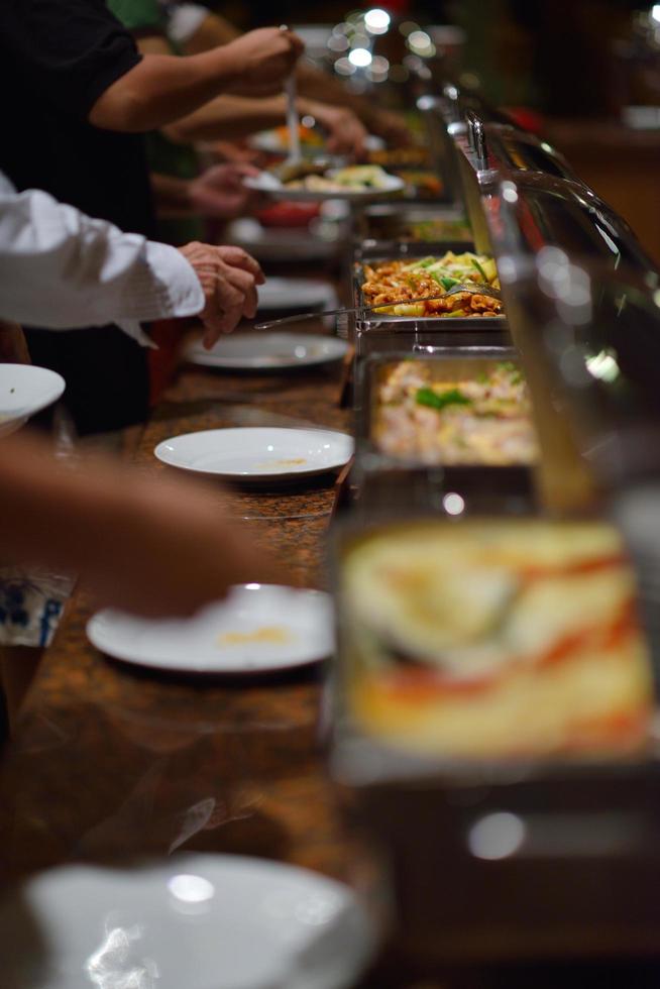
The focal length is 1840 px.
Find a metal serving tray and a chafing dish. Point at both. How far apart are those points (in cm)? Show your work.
Metal serving tray: at (412, 470), depth ≈ 286.0 cm
Chafing dish: at (424, 446), depth ≈ 302.0 cm
Difference across the image ≈ 5.0 cm
Depth difference = 302.0 - 286.0 = 16.0 cm
Total distance = √(difference across the image² + depth difference²) = √(5.0² + 16.0²) = 16.8 cm
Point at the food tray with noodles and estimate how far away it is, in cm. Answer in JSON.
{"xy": [448, 412], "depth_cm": 329.9}
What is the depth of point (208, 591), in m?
2.663
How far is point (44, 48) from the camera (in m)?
4.674
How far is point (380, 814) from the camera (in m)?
2.174
